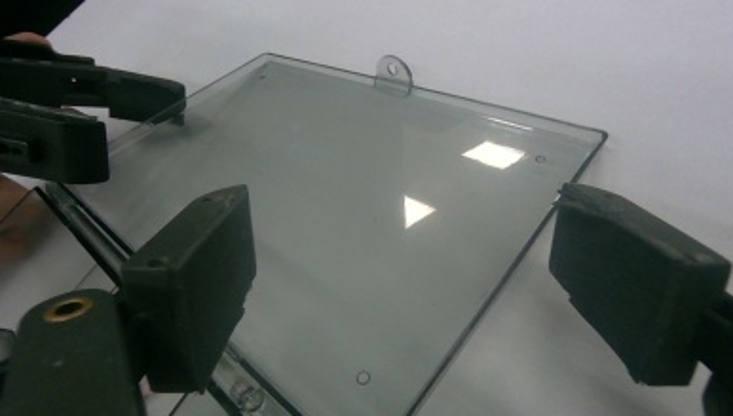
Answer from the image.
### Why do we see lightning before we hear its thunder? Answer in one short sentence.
Light travels much faster than sound.

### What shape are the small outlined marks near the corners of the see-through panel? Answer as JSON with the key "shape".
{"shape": "circle"}

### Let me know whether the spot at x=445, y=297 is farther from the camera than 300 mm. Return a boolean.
false

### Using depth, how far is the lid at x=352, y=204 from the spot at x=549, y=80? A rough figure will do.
~91 mm

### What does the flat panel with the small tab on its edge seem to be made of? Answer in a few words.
Clear plastic

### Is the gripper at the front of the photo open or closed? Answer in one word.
Open

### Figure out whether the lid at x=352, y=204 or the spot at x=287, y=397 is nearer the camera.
the spot at x=287, y=397

